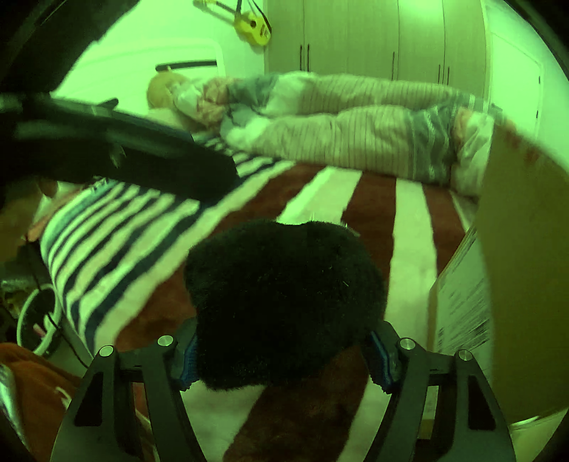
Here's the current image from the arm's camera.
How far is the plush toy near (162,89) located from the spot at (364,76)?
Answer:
1614mm
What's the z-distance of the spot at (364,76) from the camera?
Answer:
1415mm
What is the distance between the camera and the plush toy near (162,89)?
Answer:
832mm
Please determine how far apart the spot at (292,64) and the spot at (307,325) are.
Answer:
2338mm
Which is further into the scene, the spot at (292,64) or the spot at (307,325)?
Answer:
the spot at (292,64)
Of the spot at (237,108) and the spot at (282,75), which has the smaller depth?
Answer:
the spot at (282,75)
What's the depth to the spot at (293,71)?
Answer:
1659mm
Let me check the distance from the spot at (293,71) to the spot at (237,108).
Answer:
1607mm
